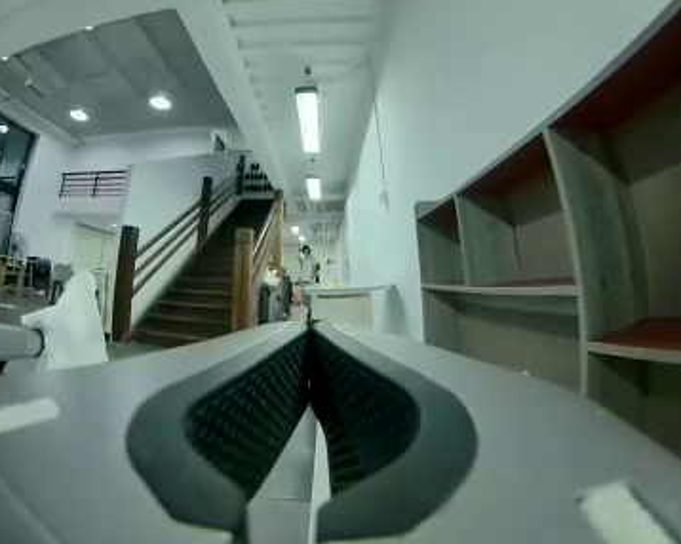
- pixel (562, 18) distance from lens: 0.31 m
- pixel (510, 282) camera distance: 0.58 m
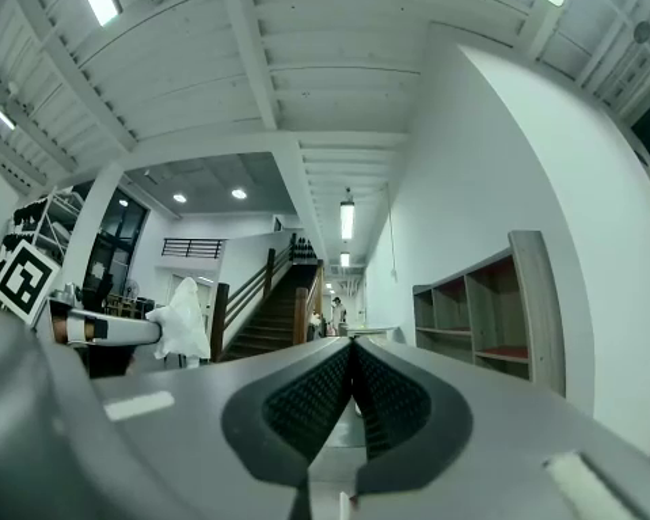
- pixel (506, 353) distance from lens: 0.43 m
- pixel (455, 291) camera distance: 0.90 m
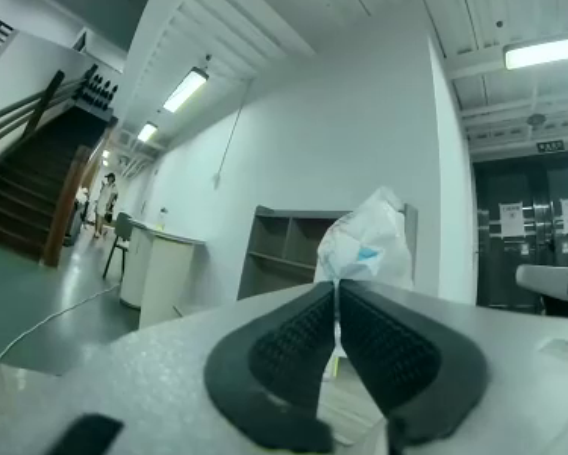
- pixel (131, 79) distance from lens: 2.40 m
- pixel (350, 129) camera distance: 1.12 m
